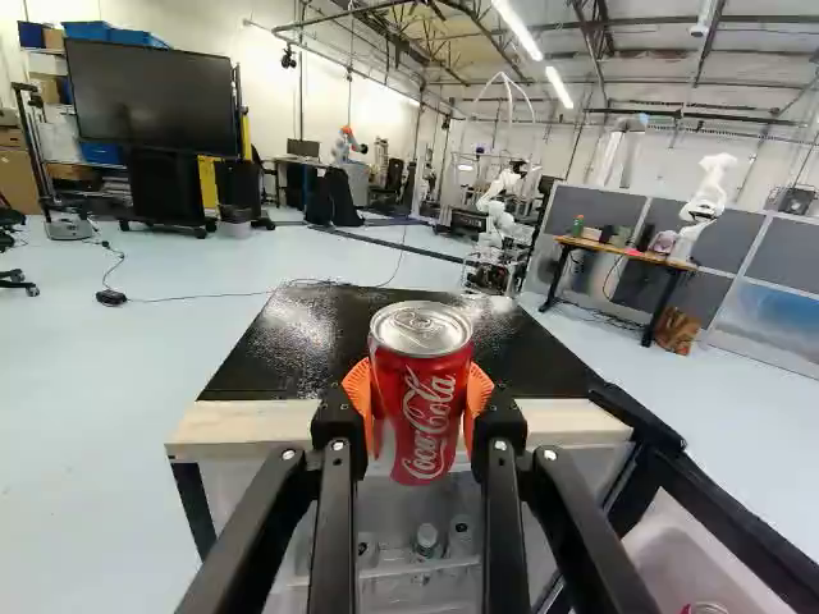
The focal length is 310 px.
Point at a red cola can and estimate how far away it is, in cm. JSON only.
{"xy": [419, 338], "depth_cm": 16.4}
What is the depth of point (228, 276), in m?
2.59
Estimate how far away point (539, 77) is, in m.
6.63
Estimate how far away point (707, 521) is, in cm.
26.0
